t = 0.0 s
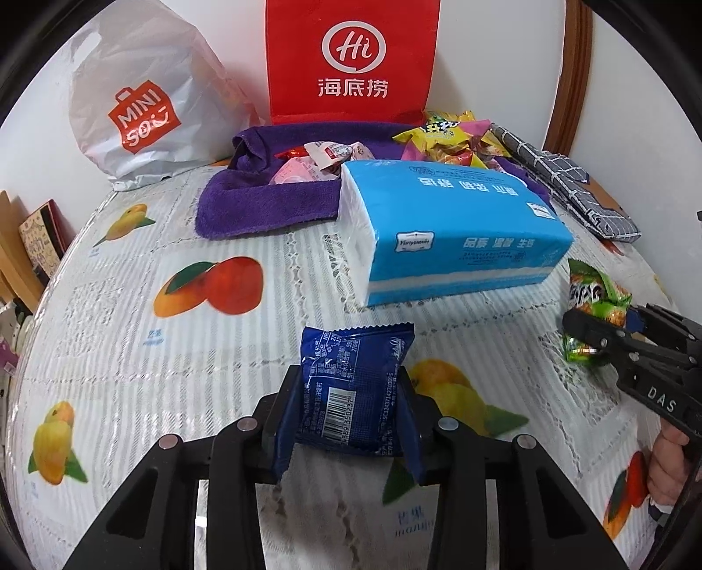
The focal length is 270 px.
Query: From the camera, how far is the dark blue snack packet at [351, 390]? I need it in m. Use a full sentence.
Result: The camera sees the dark blue snack packet at [351, 390] at a depth of 0.103 m.
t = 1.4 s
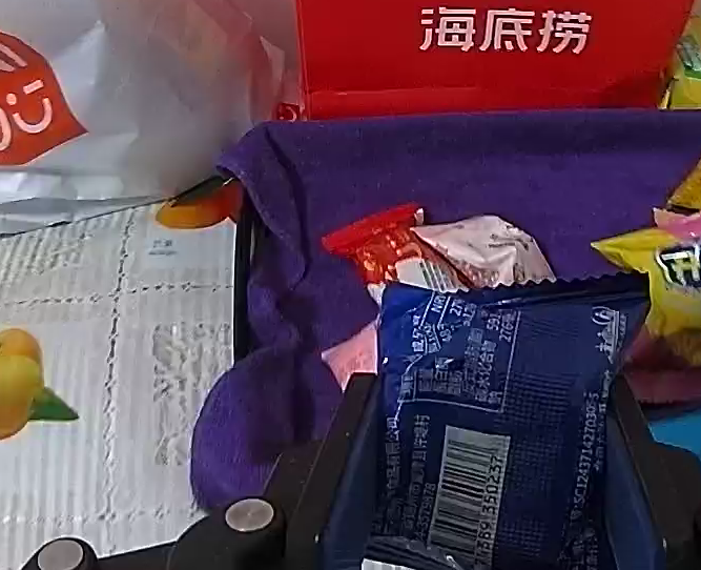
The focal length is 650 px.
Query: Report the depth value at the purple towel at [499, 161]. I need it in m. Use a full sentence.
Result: The estimated depth of the purple towel at [499, 161] from the camera is 0.376 m.
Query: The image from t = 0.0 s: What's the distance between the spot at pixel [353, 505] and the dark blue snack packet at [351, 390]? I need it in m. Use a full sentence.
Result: The estimated distance from the dark blue snack packet at [351, 390] to the spot at pixel [353, 505] is 0.050 m.
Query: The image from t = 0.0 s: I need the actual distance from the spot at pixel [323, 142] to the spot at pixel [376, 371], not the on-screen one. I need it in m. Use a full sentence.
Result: The estimated distance from the spot at pixel [376, 371] to the spot at pixel [323, 142] is 0.220 m.
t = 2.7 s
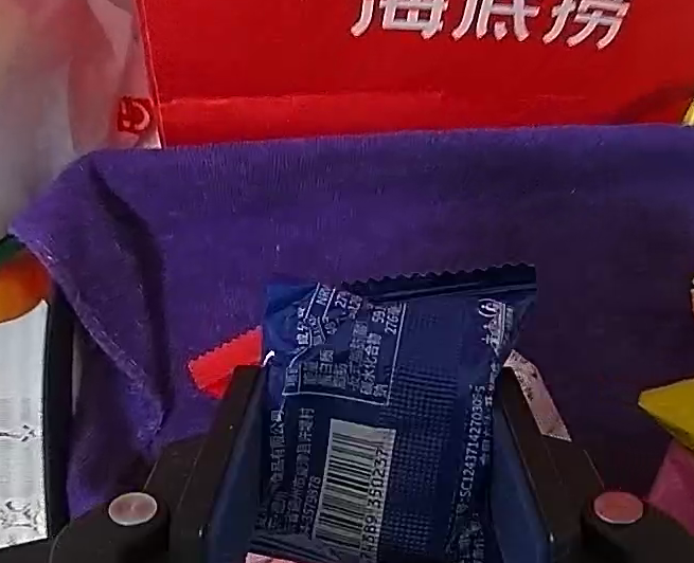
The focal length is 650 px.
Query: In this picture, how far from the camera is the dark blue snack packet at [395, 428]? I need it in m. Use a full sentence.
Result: Looking through the camera, the dark blue snack packet at [395, 428] is about 0.107 m away.
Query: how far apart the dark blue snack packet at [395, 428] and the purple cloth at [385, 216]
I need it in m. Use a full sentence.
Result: The vector from the dark blue snack packet at [395, 428] to the purple cloth at [385, 216] has a length of 0.144 m.
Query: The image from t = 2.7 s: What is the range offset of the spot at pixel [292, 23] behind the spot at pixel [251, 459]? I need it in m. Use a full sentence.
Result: How much farther the spot at pixel [292, 23] is than the spot at pixel [251, 459] from the camera: 0.088 m.
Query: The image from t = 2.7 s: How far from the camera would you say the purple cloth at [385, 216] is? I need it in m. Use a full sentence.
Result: The image puts the purple cloth at [385, 216] at a depth of 0.242 m.
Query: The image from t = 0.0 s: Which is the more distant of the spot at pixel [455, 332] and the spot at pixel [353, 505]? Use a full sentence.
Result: Checking the spot at pixel [455, 332] against the spot at pixel [353, 505], the farther from the camera turns out to be the spot at pixel [455, 332].
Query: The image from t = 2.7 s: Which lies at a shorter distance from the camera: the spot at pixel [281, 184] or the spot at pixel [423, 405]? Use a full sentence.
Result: In the depth comparison of the spot at pixel [281, 184] and the spot at pixel [423, 405], the closer one is the spot at pixel [423, 405].
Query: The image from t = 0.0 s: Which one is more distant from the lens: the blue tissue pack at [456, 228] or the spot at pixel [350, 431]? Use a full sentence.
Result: Depth comparison of the blue tissue pack at [456, 228] and the spot at pixel [350, 431]: the farther is the blue tissue pack at [456, 228].
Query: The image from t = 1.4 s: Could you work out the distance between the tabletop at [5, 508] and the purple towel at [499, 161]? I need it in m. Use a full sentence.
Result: The Euclidean distance from the tabletop at [5, 508] to the purple towel at [499, 161] measures 0.333 m.
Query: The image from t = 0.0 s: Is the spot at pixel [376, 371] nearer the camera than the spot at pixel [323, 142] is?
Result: yes
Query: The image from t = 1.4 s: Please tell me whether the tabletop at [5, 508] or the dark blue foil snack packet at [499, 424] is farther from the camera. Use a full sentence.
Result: Ranking the tabletop at [5, 508] and the dark blue foil snack packet at [499, 424] by depth, the farther comes out as the tabletop.
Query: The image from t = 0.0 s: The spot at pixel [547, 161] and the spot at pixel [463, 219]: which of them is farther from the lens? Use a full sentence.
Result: Of the pair the spot at pixel [547, 161] and the spot at pixel [463, 219], the one farther out is the spot at pixel [547, 161].
